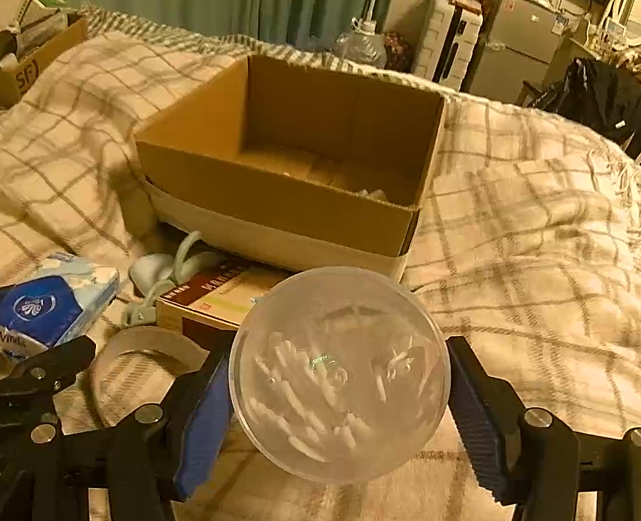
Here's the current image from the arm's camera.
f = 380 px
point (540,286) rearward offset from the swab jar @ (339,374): 16 cm
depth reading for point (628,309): 24 cm
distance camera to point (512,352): 20 cm
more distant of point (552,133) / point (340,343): point (552,133)
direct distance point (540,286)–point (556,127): 30 cm
